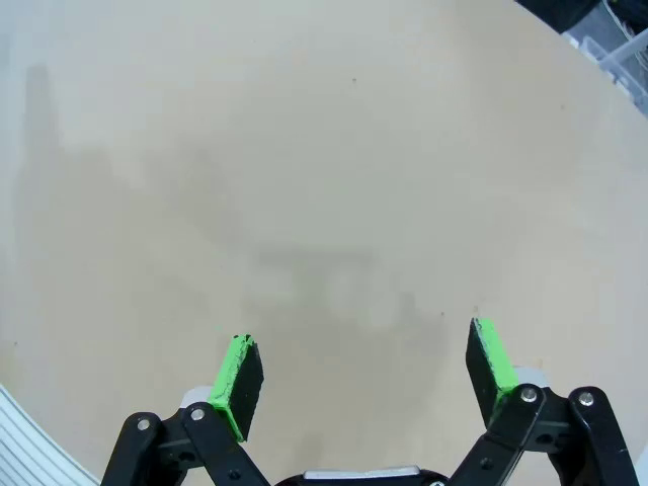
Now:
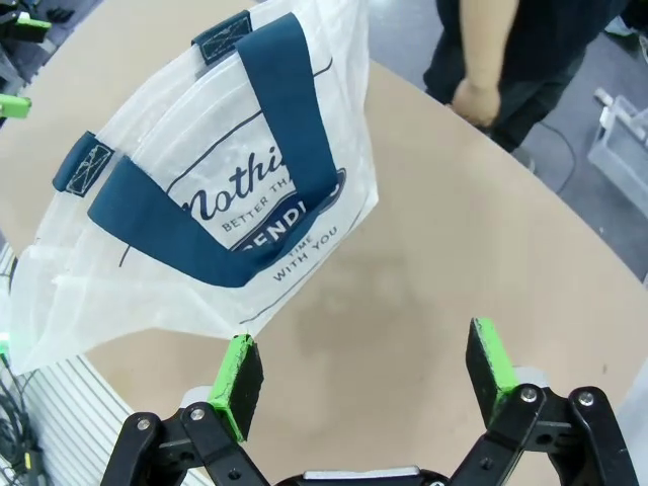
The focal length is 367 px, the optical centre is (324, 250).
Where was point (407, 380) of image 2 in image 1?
[459, 311]
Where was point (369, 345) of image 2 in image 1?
[392, 257]
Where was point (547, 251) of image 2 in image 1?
[600, 126]
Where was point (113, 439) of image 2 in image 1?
[35, 454]
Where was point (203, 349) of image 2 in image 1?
[110, 294]
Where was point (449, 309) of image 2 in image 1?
[504, 193]
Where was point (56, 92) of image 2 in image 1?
out of view
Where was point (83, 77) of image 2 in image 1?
out of view
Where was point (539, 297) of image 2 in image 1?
[604, 182]
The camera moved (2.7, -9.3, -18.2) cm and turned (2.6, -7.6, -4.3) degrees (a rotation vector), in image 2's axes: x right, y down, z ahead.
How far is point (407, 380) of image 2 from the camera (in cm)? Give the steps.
Match in image 1: (459, 311)
Lens distortion: too large to triangulate
Depth ≈ 42.1 cm
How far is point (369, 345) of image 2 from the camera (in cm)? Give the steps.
Match in image 1: (392, 257)
Lens distortion: small
With the camera's turn undone = (392, 257) rotated by (-2.6, 7.6, 4.3) degrees = (443, 281)
Disparity in x = 443 - 369 = 74 px
Pixels from centre = 443 - 324 = 119 px
Depth = (focal length × move right - pixels from centre × move ahead) / disparity = (367 × 2.7 - 119 × (-18.2)) / 74 = (990.9 - (-2165.8)) / 74 = 3156.7 / 74 = 42.7 cm
